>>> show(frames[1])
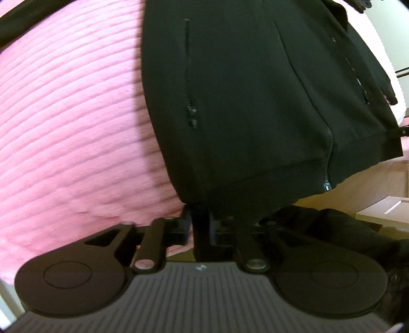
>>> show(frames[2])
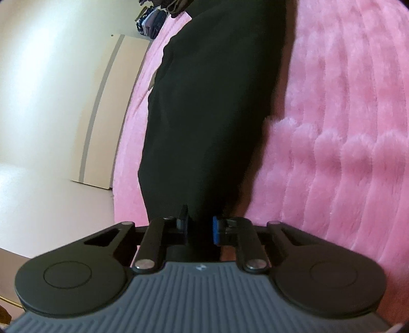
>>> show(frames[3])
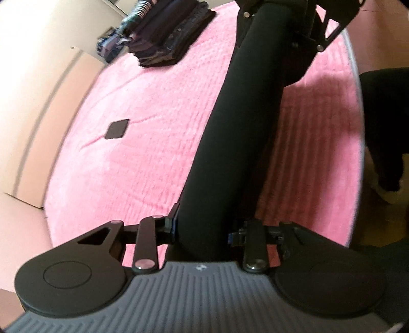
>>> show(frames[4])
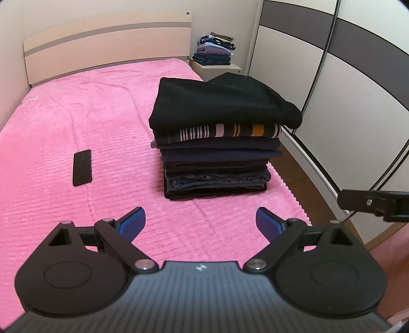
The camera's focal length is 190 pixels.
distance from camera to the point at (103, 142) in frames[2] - 1.629 meters.
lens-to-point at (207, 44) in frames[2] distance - 0.200 meters.
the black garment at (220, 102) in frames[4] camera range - 0.439 meters.
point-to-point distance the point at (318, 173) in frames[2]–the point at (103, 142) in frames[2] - 1.873 meters.
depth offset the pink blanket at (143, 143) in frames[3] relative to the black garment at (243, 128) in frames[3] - 0.422 meters.
